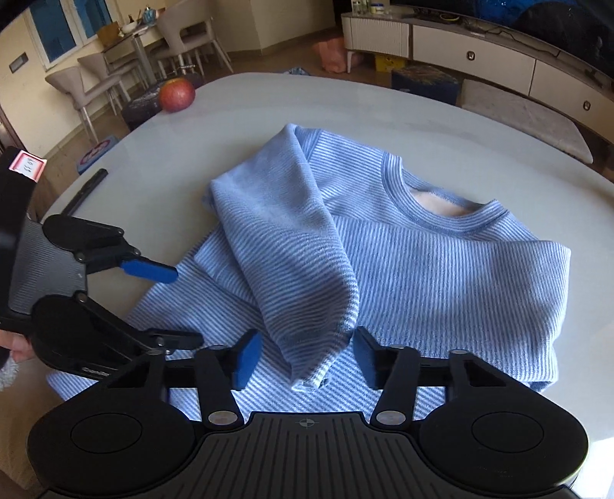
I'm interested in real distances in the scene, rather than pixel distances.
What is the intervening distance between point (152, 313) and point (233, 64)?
2715mm

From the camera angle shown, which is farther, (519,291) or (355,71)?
(355,71)

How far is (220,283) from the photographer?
8.49 inches

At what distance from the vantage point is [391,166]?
271 millimetres

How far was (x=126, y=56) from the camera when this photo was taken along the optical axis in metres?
1.686

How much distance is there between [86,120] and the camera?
1499 mm

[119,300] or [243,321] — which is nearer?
[243,321]

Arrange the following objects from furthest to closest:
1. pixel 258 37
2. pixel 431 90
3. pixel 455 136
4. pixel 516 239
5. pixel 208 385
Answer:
1. pixel 258 37
2. pixel 431 90
3. pixel 455 136
4. pixel 516 239
5. pixel 208 385

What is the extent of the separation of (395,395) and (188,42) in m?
2.377

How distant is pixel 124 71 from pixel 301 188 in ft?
9.317

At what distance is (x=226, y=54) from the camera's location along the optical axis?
2196 mm

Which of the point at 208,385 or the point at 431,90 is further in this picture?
the point at 431,90

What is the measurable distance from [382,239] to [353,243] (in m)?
0.023

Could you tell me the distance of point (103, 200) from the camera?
35.2 cm

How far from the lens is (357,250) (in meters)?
0.211

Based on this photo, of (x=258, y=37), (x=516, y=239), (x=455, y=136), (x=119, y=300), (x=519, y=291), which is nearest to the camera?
(x=519, y=291)

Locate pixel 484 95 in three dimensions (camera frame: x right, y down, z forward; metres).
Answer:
(0.562, -0.549, 0.672)

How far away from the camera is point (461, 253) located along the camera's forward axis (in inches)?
7.80

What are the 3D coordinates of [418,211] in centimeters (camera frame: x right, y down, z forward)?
(9.9, -4.9, 24.3)

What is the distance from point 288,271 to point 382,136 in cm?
25.5

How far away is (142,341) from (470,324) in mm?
208

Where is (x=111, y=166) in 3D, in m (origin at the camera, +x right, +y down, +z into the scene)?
(-0.363, -0.183, 0.411)

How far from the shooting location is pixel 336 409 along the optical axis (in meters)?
0.160
